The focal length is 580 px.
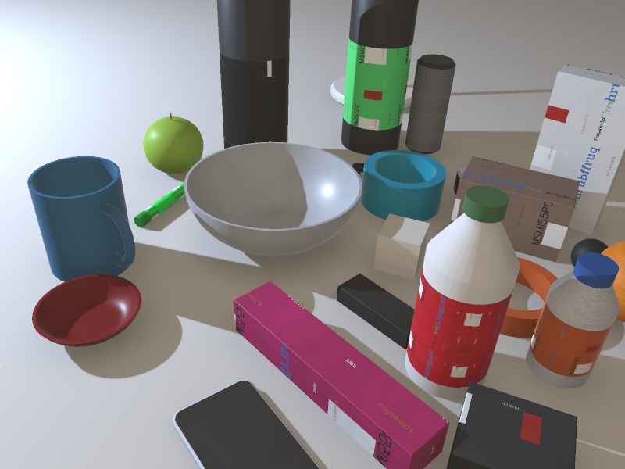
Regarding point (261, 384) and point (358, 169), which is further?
point (358, 169)

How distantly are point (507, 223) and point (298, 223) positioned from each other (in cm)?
23.7

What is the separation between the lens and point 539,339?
49.2 centimetres

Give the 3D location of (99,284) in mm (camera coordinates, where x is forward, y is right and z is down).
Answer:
(558, -206, 48)

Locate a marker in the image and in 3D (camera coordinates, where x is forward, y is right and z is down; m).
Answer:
[159,206], at (0.682, -0.181, -0.033)

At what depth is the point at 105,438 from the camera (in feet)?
1.43

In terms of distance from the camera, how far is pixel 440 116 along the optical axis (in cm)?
81.9

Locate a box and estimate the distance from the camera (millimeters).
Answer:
(528, 205), 624 millimeters

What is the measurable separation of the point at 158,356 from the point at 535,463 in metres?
0.31

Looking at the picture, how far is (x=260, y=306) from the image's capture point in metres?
0.51

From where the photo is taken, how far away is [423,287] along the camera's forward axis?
0.45 meters

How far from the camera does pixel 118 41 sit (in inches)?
48.82

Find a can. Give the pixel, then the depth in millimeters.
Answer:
[430, 103], 805 millimeters

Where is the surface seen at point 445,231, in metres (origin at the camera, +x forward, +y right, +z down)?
(0.431, 0.100, -0.002)

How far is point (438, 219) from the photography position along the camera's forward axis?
708 mm

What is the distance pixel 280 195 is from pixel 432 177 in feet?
0.63

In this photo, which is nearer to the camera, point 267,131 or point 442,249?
point 442,249

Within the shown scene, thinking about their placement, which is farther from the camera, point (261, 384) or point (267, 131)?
point (267, 131)

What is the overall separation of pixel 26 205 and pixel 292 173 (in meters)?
0.32

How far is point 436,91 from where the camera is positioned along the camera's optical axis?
79.4 cm
